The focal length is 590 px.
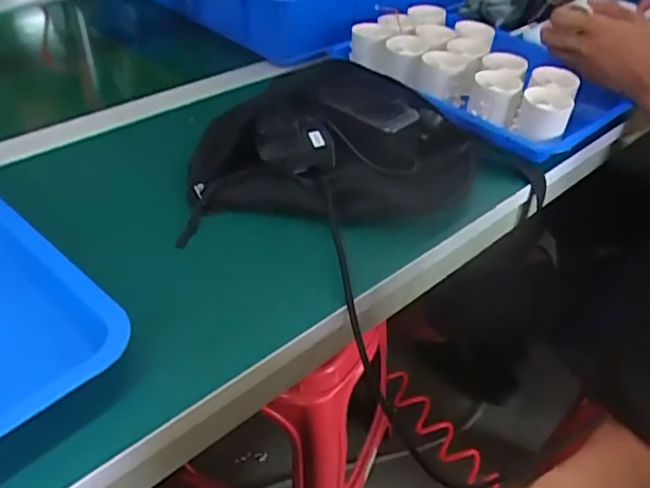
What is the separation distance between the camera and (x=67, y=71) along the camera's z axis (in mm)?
1233

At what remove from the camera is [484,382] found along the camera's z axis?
123.9cm

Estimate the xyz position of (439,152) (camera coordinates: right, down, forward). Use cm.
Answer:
(11.5, -9.2, 59.6)

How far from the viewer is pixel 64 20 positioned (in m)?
1.176

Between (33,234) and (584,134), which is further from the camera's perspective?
(584,134)

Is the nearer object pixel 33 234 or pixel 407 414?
pixel 33 234

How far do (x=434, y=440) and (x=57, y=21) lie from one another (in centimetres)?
110.3

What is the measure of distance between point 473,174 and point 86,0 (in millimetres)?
909

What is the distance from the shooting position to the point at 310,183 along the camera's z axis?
0.560 meters

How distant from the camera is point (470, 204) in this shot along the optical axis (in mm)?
561

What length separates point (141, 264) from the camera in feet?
1.966

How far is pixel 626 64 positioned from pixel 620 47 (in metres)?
0.020

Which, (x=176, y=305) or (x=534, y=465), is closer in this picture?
(x=176, y=305)

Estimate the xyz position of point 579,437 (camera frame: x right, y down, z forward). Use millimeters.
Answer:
(454, 345, 1055)

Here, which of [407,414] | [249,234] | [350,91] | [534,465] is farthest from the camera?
[407,414]

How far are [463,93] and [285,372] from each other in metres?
0.425

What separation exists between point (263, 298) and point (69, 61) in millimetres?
892

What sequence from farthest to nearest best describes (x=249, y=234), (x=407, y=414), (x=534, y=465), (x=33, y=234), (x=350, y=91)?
(x=407, y=414)
(x=534, y=465)
(x=350, y=91)
(x=249, y=234)
(x=33, y=234)

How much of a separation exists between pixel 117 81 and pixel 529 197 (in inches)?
36.90

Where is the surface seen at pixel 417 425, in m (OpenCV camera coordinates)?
(0.173, 0.341, 1.111)

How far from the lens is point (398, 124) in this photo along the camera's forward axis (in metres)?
0.595

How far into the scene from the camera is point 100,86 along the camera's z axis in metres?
1.248

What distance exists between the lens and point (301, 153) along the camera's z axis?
565 millimetres
